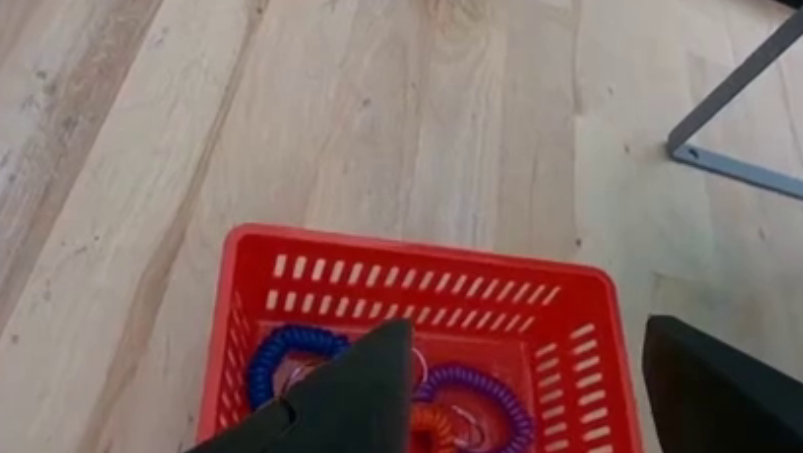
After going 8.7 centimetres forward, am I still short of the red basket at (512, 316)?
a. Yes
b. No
a
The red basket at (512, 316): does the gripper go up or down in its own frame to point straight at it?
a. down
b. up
a
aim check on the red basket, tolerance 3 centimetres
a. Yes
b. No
b
